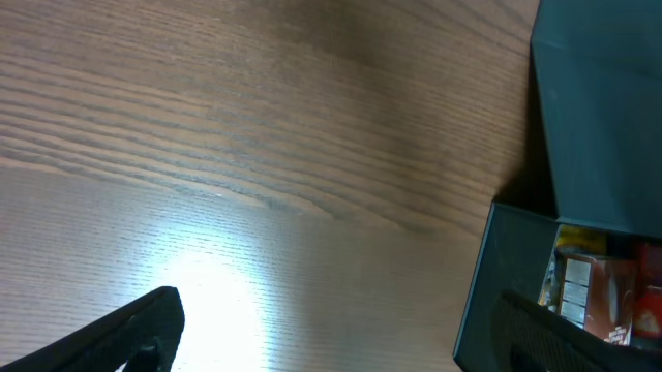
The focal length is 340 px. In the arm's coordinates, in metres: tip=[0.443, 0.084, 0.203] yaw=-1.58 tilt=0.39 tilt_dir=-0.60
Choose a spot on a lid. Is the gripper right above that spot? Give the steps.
Lid: at (596, 40)
Spot straight below the gripper: (278, 193)
Offset right in the picture ≈ 0.325 m
Offset up in the picture ≈ 0.153 m
Picture right, in the arm's axes = (cos(yaw), sin(yaw)) = (cos(-1.58), sin(-1.58)) = (-0.009, -1.000)
Picture up, in the arm's axes = (-sin(yaw), cos(yaw)) = (1.000, -0.009)
Move = offset right · picture right + offset up · picture up = 0.325 · (-0.009, -1.000) + 0.153 · (1.000, -0.009) = (0.150, -0.326) m
Goal = tip + move = (0.443, 0.084) + (0.150, -0.326) = (0.593, -0.242) m
Distance to move = √(0.150² + (-0.326)²) = 0.359 m
Lined up (within 0.02 m)? 0.359 ≥ 0.02, so no
